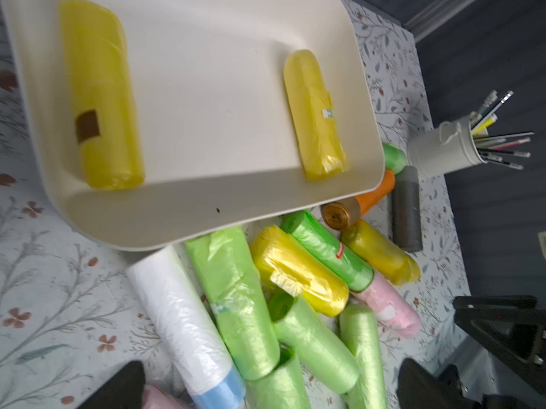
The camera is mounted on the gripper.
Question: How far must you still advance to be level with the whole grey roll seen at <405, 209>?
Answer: 355 millimetres

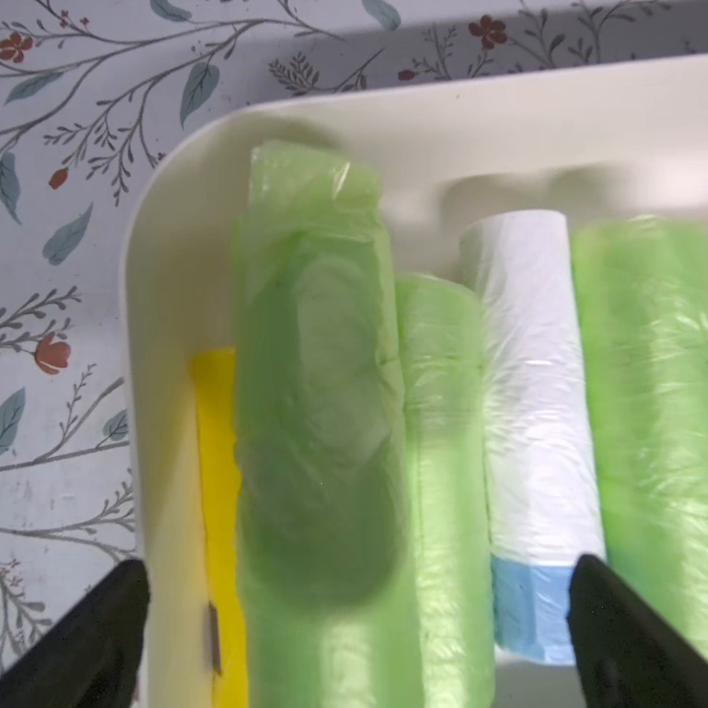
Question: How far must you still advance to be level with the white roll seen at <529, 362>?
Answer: 80 millimetres

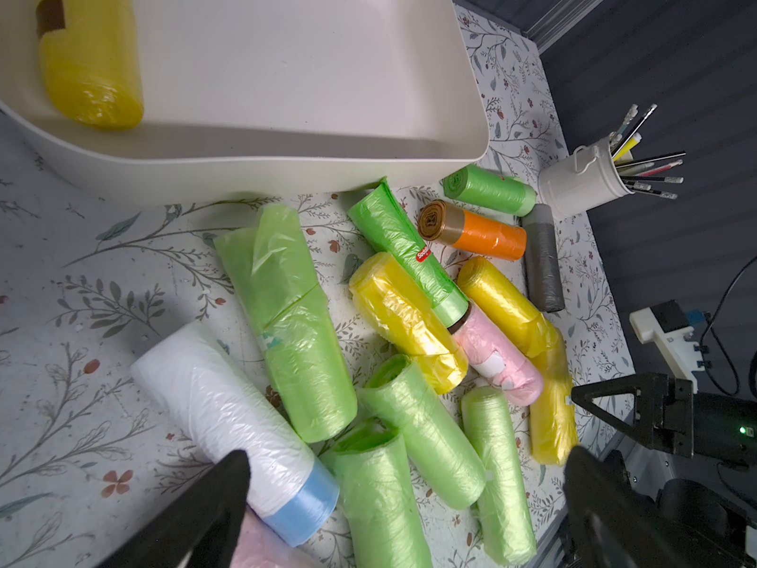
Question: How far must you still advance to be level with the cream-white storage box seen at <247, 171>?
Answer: 146 millimetres

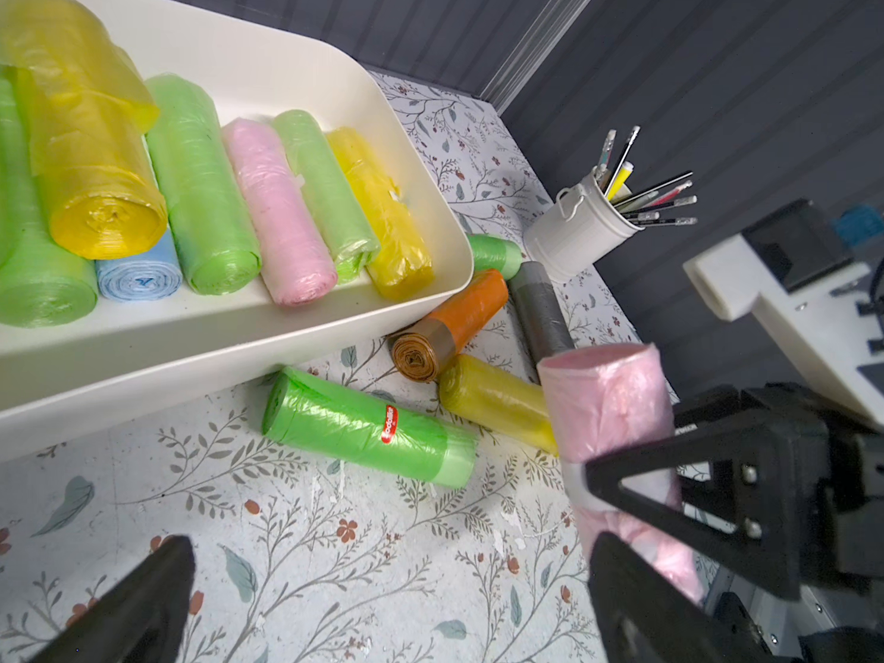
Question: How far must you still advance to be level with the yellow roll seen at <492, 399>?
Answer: 201 millimetres

